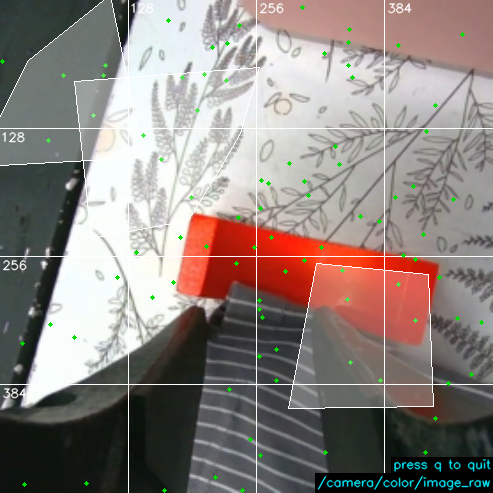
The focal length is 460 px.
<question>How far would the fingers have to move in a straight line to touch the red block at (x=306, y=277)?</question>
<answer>0.8 inches</answer>
